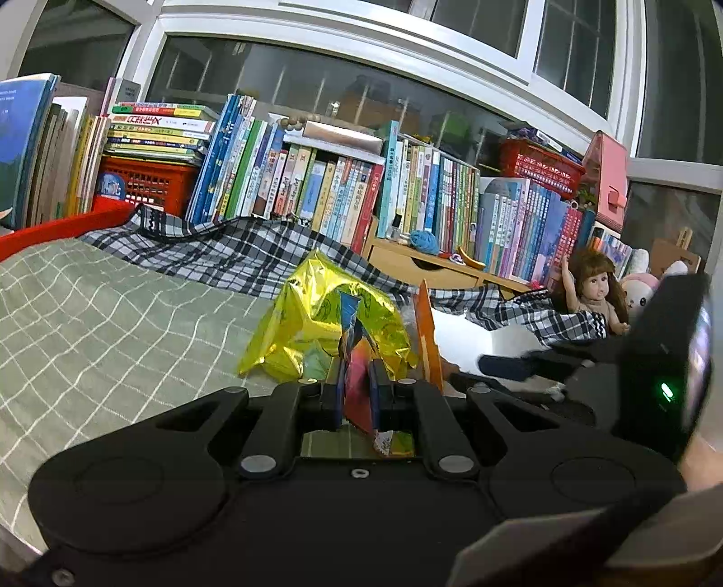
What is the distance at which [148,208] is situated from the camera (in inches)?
20.00

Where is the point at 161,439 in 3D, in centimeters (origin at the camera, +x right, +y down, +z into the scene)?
(-4.4, 3.4, 6.0)

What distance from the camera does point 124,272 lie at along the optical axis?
346 mm

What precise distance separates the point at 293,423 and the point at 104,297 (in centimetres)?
31.7

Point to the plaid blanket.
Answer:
(217, 253)

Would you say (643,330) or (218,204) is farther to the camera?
(218,204)

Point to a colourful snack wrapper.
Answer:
(357, 375)

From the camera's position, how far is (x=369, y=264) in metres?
0.633

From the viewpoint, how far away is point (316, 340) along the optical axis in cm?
27.4

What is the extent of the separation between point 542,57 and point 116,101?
123.9 cm

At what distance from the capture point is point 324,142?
2.008 ft

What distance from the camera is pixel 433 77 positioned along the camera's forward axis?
2.375 ft

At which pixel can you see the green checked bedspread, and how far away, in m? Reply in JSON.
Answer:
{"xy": [91, 325], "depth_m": 0.238}

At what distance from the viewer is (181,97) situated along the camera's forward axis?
79.0 cm

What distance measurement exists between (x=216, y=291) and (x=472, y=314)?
1.585ft

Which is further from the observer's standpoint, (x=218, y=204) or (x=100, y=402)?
(x=218, y=204)

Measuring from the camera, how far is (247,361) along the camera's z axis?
27.6 cm

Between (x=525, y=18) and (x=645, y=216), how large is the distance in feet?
2.213

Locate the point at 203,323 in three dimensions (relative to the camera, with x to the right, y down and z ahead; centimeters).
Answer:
(-15.1, 3.7, 30.3)

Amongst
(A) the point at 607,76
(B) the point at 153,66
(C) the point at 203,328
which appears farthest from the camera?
(A) the point at 607,76

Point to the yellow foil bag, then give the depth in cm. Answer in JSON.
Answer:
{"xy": [326, 325], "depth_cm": 28.0}
